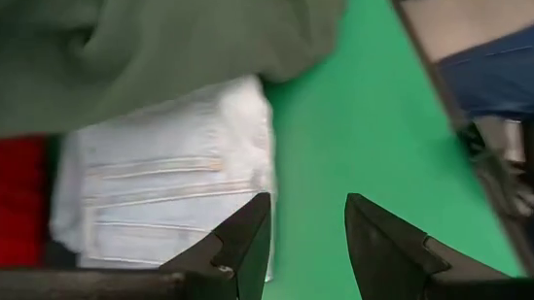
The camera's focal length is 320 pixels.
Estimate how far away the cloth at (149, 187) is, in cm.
36.3
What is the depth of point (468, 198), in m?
0.388
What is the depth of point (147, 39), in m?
0.265
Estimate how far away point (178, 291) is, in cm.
3.5
